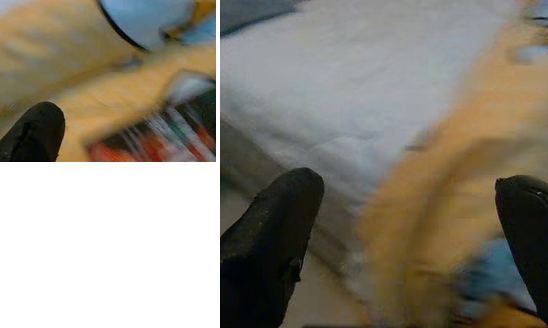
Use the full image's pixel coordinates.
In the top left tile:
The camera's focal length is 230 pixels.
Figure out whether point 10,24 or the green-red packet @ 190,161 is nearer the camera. the green-red packet @ 190,161
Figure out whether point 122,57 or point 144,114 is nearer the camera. point 144,114
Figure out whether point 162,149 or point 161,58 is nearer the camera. point 162,149
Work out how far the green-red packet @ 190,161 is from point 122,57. approx. 15.1 centimetres
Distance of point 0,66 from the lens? approx. 25.3 centimetres
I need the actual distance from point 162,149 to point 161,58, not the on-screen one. approx. 12.4 centimetres
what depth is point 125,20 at approx. 27.3 centimetres
